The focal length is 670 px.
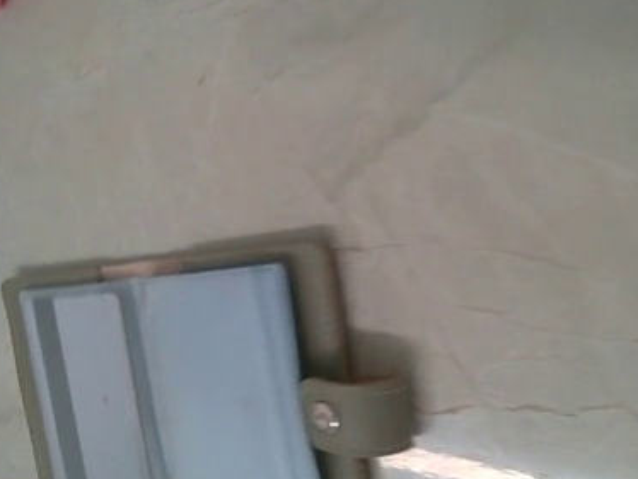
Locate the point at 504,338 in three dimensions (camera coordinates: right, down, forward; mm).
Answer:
(50, 27, 178)

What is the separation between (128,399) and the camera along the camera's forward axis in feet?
0.80

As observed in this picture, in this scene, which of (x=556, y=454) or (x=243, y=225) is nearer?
(x=556, y=454)

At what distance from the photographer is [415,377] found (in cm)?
19.3

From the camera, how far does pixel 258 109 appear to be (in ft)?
0.69

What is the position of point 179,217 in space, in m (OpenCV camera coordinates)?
(-0.048, -0.008, 0.233)

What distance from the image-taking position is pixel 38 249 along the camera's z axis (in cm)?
27.6

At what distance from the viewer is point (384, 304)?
0.20 metres

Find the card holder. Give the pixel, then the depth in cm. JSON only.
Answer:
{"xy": [198, 403], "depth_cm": 22.3}

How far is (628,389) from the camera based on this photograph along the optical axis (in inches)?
6.41

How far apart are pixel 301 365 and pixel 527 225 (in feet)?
0.26

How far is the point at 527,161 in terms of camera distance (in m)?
0.17

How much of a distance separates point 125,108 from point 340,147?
3.47 inches

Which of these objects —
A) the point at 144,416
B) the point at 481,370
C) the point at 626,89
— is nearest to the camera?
the point at 626,89

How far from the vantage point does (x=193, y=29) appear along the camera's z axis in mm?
219

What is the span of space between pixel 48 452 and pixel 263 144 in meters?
0.16

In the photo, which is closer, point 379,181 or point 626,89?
point 626,89
